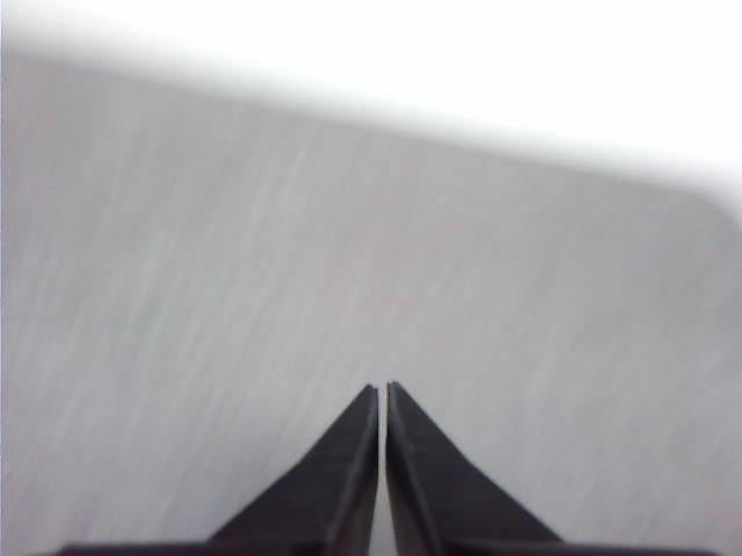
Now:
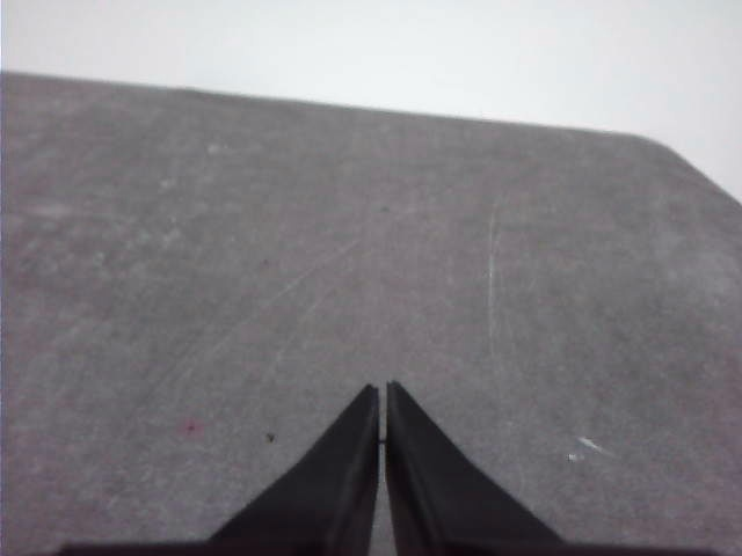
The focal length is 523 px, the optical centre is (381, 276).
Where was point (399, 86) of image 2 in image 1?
[470, 115]
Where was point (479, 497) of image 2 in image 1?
on the gripper
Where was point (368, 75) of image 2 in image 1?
[440, 102]
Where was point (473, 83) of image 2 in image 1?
[547, 121]
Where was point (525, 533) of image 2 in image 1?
on the gripper
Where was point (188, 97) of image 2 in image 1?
[261, 110]
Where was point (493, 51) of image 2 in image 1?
[573, 92]
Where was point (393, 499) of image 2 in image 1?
on the gripper
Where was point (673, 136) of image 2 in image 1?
out of view
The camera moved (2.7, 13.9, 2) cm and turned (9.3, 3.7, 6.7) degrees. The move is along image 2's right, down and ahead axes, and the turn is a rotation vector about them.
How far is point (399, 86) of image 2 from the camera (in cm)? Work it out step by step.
In image 1: (470, 115)
Lens distortion: small
Corrected for the turn = (470, 115) rotated by (-9.3, -3.7, -6.7) degrees = (419, 198)
Disparity in y = 198 - 86 = 112 px
Pixels from centre = 198 - 276 = -78 px
Depth = (focal length * move down - pixels from centre * move ahead) / disparity = (523 * 13.9 - (-78) * 2) / 112 = (7269.7 - (-156)) / 112 = 7425.7 / 112 = 66.3 cm
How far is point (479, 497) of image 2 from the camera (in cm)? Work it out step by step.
In image 1: it moves with the camera, so can't triangulate
Depth ~ 7.6 cm
